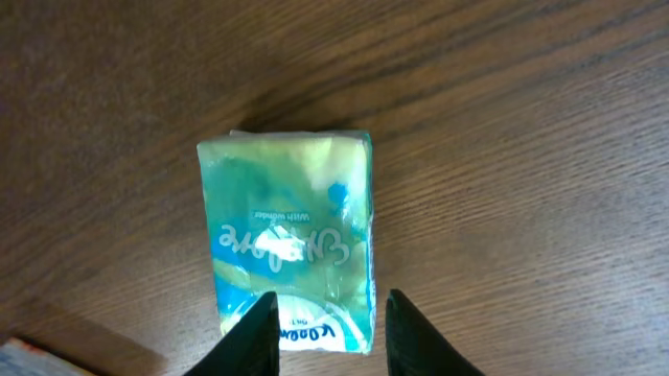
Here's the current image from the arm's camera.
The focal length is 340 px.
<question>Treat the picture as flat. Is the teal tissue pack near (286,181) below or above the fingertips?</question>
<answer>above</answer>
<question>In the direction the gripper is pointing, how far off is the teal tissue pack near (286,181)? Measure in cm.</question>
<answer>approximately 2.1 centimeters</answer>
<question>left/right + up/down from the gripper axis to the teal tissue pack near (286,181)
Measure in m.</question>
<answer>0.014 meters to the left / 0.030 meters up</answer>
